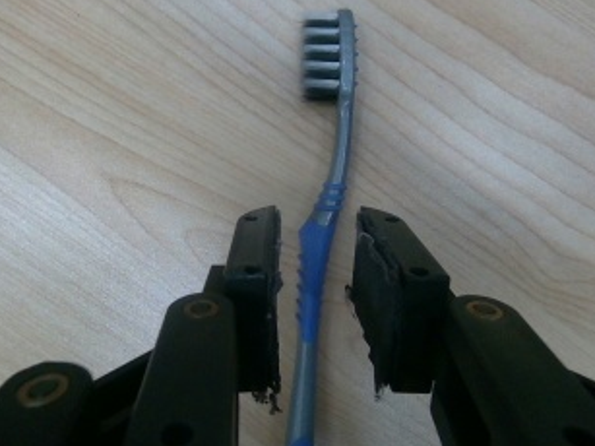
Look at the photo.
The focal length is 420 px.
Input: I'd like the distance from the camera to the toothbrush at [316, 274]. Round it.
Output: Approx. 13 cm
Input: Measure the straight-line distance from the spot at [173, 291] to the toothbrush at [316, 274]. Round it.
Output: Approx. 5 cm
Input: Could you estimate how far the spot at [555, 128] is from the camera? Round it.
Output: Approx. 15 cm
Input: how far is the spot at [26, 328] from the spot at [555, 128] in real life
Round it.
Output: Approx. 19 cm
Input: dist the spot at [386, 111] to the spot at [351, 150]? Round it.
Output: Approx. 2 cm
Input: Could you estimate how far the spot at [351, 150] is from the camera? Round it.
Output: Approx. 14 cm
